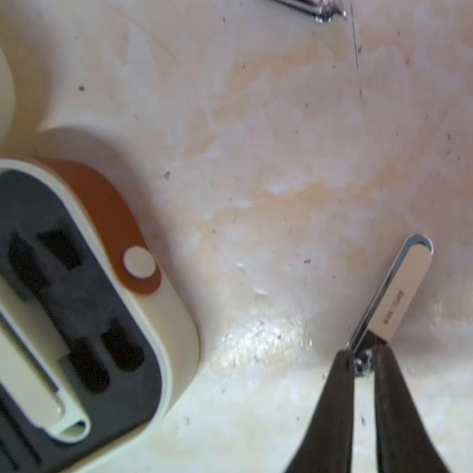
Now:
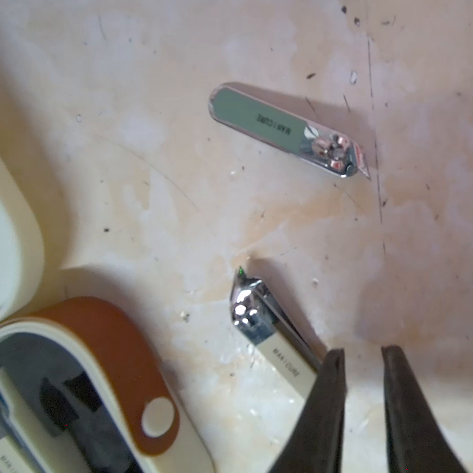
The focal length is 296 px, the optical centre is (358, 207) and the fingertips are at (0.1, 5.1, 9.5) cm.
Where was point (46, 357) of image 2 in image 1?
[16, 208]
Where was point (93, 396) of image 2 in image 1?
[69, 248]
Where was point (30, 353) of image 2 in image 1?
out of view
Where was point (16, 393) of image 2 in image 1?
out of view
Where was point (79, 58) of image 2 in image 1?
out of view
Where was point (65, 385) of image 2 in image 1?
[37, 238]
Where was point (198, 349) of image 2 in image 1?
[179, 207]
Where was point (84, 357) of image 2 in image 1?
[64, 193]
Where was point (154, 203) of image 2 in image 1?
[133, 59]
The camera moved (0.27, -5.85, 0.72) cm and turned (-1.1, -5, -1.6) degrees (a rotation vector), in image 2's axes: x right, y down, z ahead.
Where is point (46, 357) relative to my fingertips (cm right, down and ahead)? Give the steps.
Same point in image 1: (16, 208)
Lens distortion: small
With the camera's turn undone = (16, 208) rotated by (1.1, 5, 1.6) degrees = (71, 194)
Disparity in y = 194 - 357 = -163 px
Pixels from centre = 194 - 207 = -13 px
Depth = (focal length × move down - pixels from centre × move ahead) / disparity = (296 × (-5.85) - (-13) × 0.72) / (-163) = (-1731.6 - (-9.36)) / (-163) = -1722.24 / (-163) = 10.6 cm
Right of the camera ≈ -11.3 cm
Down from the camera ≈ 5.1 cm
From the fingertips = (right, down, depth) - fingertips = (-11.3, 5.1, 10.6) - (0.1, 5.1, 9.5) = (-11.4, 0.0, 1.1) cm
Between the fingers? no
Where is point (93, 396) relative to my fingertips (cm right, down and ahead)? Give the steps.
Same point in image 1: (69, 248)
Lens distortion: small
With the camera's turn undone = (69, 248) rotated by (1.1, 5, 1.6) degrees = (115, 232)
Disparity in y = 232 - 396 = -164 px
Pixels from centre = 232 - 207 = 25 px
Depth = (focal length × move down - pixels from centre × move ahead) / disparity = (296 × (-5.85) - 25 × 0.72) / (-164) = (-1731.6 - 18) / (-164) = -1749.6 / (-164) = 10.7 cm
Right of the camera ≈ -9.7 cm
Down from the camera ≈ 6.4 cm
From the fingertips = (right, down, depth) - fingertips = (-9.7, 6.4, 10.7) - (0.1, 5.1, 9.5) = (-9.8, 1.3, 1.2) cm
Between the fingers? no
